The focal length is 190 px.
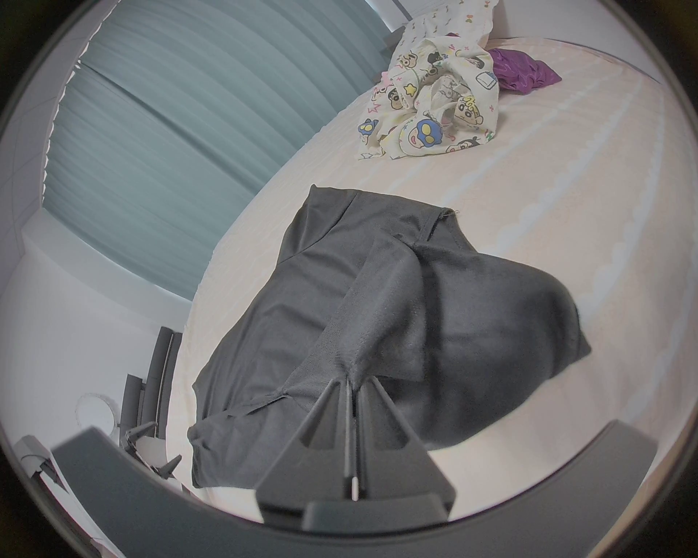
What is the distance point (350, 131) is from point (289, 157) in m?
1.044

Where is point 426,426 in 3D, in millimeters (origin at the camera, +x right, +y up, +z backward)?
(49, -93, -95)

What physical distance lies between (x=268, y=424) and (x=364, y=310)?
165 mm

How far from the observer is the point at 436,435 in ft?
0.301

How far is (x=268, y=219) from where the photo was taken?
21.17 inches

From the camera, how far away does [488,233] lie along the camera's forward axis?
13.1 centimetres

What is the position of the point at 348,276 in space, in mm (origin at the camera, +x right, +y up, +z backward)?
(0, 3, -201)

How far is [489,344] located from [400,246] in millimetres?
102

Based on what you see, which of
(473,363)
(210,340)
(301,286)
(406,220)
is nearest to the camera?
(473,363)

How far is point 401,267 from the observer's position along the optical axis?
141 millimetres

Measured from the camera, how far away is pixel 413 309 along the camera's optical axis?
0.408 ft

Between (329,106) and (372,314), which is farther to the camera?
(329,106)

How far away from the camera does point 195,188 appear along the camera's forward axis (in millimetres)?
1175

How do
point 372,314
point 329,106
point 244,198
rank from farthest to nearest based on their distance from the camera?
point 244,198, point 329,106, point 372,314

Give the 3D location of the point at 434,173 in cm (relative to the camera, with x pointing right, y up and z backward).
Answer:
(10.3, 12.7, -19.6)

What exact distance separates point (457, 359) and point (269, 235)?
467 millimetres

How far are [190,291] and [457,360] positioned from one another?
2747mm

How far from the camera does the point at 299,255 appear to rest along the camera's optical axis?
0.285m

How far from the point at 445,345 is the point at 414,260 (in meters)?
0.066

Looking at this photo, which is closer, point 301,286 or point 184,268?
point 301,286

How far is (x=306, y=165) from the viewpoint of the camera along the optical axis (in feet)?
1.961

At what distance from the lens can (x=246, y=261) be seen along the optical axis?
0.487 metres

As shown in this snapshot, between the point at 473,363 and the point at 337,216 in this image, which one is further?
the point at 337,216
